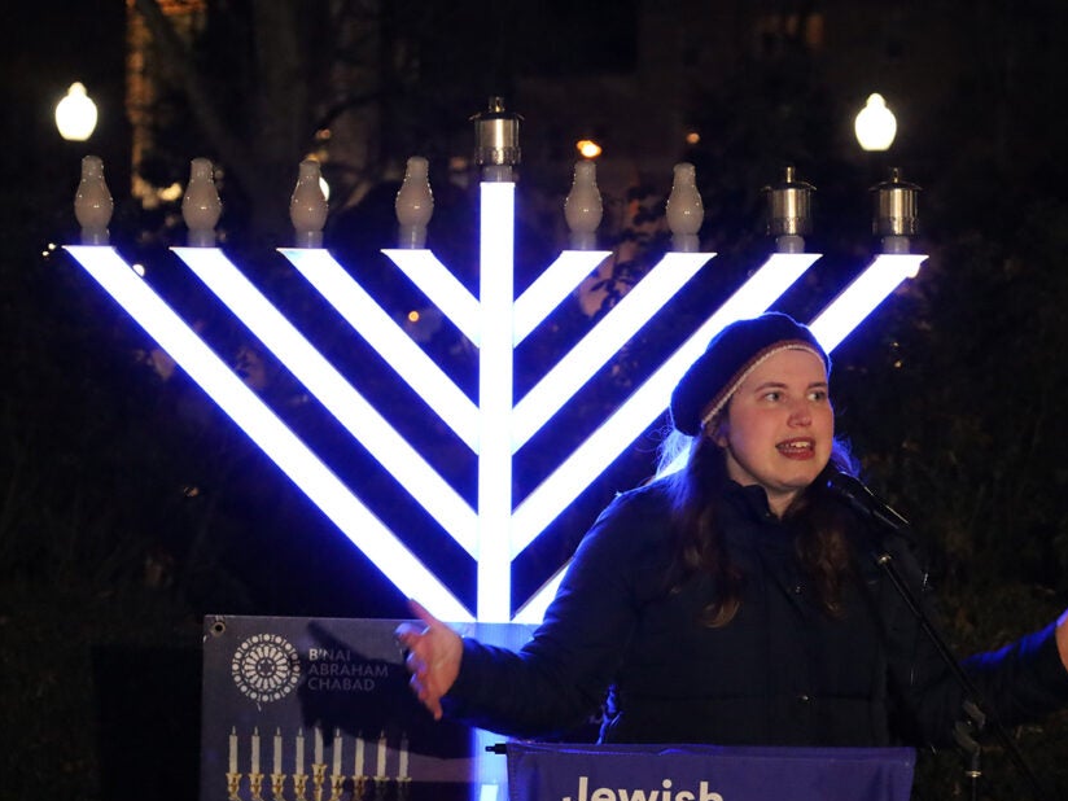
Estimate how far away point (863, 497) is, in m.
6.758
